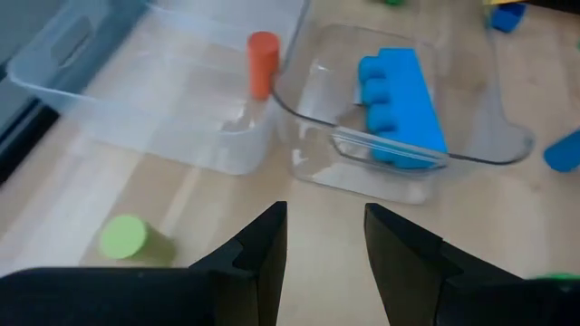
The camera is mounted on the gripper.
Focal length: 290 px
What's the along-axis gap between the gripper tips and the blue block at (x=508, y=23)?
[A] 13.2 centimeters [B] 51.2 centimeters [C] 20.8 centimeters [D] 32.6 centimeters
[D] 32.6 centimeters
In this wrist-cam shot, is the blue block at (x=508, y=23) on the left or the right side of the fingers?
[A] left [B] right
[B] right
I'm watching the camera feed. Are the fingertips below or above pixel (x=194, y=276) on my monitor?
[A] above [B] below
[A] above
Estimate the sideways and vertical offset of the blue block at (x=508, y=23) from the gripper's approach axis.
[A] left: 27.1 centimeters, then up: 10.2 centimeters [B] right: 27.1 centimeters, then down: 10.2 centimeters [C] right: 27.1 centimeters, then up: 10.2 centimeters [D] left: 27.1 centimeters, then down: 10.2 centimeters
[C] right: 27.1 centimeters, then up: 10.2 centimeters
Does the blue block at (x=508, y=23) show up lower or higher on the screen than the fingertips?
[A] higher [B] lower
[A] higher
